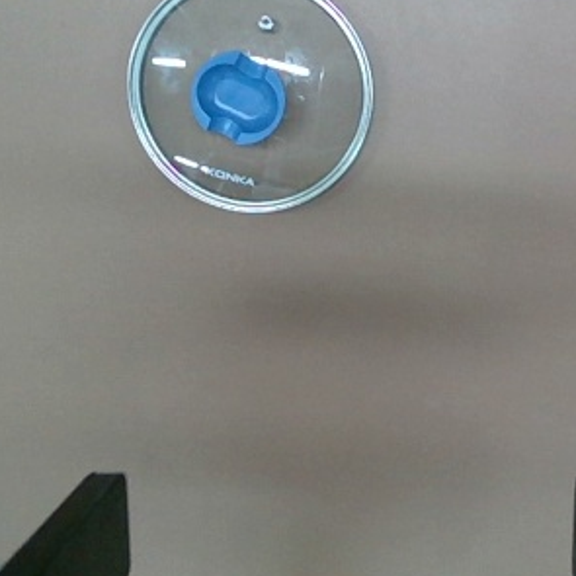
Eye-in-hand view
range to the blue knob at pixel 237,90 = 20.0 in
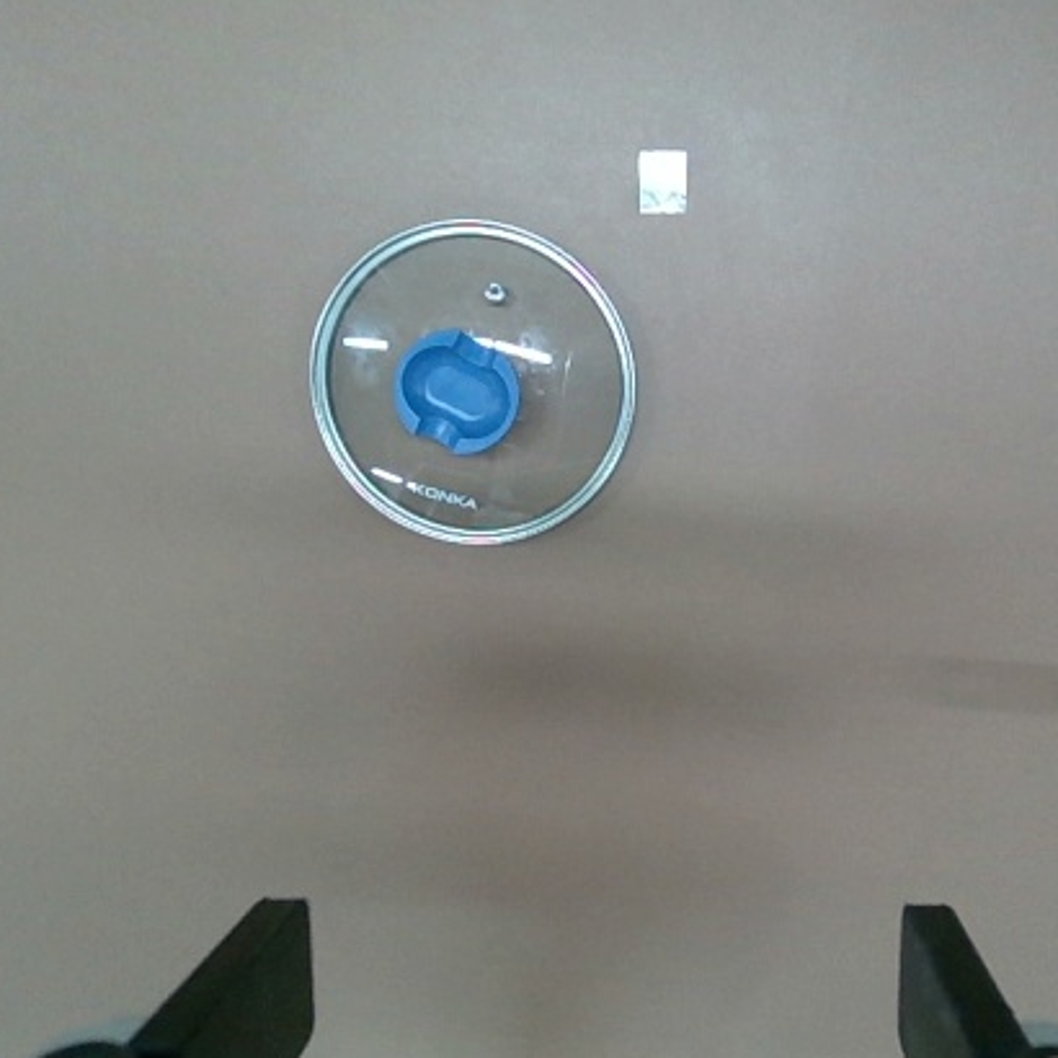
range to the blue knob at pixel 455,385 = 20.0 in
